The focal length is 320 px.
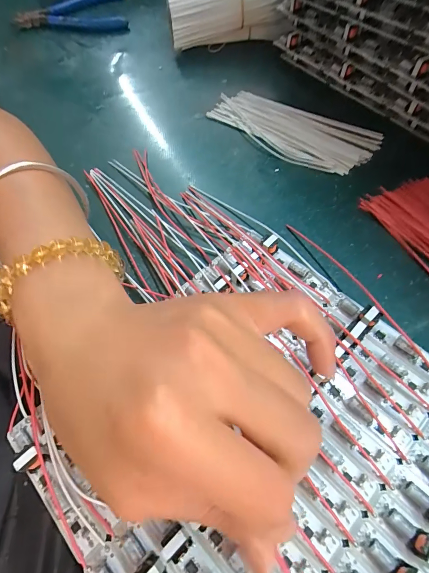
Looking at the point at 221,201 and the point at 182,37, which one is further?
the point at 182,37

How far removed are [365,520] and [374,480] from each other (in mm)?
17

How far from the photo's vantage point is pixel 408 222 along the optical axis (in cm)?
21.6

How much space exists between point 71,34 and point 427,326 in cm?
50.1

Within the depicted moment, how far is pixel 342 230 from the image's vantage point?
227 millimetres

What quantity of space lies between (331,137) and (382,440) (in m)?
0.230

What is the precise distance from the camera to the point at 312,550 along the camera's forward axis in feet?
0.456

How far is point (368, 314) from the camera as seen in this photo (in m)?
0.178

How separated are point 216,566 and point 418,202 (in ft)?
0.819

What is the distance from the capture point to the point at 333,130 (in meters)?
0.270

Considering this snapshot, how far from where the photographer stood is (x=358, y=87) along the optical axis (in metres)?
0.271

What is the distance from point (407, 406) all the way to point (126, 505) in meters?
0.144

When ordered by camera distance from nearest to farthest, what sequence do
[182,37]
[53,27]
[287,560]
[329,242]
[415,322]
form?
[287,560], [415,322], [329,242], [182,37], [53,27]

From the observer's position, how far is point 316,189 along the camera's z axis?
241mm

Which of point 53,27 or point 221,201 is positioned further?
point 53,27

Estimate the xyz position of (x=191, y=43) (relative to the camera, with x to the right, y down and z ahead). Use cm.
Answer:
(-2.5, -25.6, 33.4)

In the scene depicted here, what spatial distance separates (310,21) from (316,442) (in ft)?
1.095

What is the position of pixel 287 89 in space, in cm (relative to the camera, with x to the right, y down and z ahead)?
(7.8, -21.1, 34.1)

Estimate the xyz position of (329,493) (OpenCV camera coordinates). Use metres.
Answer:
(0.054, 0.098, 0.150)

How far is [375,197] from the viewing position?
230mm

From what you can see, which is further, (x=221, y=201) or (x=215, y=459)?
(x=221, y=201)

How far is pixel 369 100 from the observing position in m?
0.278

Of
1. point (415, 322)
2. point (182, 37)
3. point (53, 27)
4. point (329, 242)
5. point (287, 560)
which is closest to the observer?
point (287, 560)
